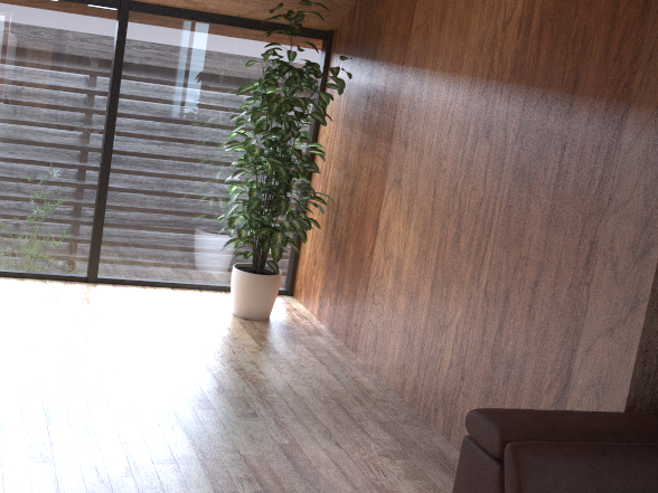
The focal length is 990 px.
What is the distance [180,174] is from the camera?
549 cm

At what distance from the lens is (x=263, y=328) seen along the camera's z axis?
514 centimetres

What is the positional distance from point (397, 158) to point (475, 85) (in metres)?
0.72

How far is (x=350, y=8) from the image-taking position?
5.35 m

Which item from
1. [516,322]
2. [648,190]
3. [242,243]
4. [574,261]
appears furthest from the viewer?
[242,243]

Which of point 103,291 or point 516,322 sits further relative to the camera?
point 103,291

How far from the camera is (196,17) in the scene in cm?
529

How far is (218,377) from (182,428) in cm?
62

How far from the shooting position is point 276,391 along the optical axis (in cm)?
425

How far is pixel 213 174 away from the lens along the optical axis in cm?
556

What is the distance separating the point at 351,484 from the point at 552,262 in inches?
40.6

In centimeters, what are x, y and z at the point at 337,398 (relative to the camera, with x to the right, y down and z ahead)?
(3, 65, 429)

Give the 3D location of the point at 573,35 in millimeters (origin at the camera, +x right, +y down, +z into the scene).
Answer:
(835, -725, 3428)

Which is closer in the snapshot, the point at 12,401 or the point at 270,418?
the point at 12,401

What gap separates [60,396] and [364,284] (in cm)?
169

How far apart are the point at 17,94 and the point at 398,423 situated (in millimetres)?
2630

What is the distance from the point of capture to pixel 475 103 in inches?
158

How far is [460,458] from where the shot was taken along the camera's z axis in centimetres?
281

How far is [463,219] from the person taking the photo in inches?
159

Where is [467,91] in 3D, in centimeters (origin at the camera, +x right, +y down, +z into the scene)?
(57, -64, 409)

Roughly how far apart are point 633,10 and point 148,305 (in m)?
2.99

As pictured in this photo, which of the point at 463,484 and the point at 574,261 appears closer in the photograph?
the point at 463,484

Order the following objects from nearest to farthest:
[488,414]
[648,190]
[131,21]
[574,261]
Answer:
[488,414], [648,190], [574,261], [131,21]
